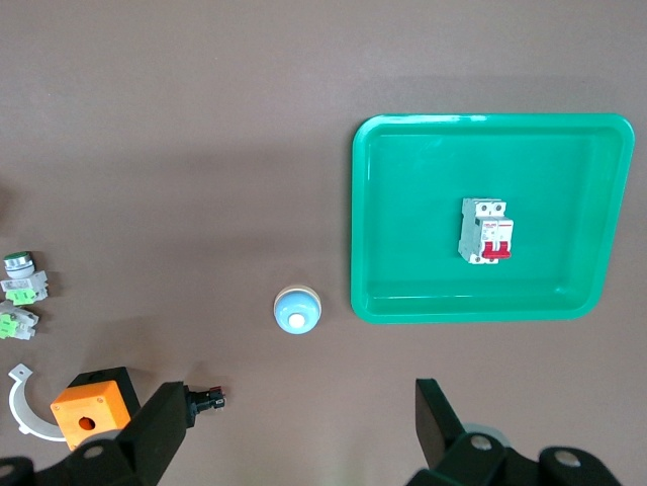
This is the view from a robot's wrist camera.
(1) Looking at the image, how far left or right of the fingertips is the green tray at 364,203?
A) 60 millimetres to the left B) 60 millimetres to the right
Solution: B)
(2) Quick check: fingertips to the green tray at 364,203, along the approach axis, how far?
A) 315 millimetres B) 200 millimetres
Solution: A)
(3) wrist cam: the green tray at 364,203 above or below the jaws' center line, how far
A) 73 millimetres down B) 73 millimetres up
Solution: B)
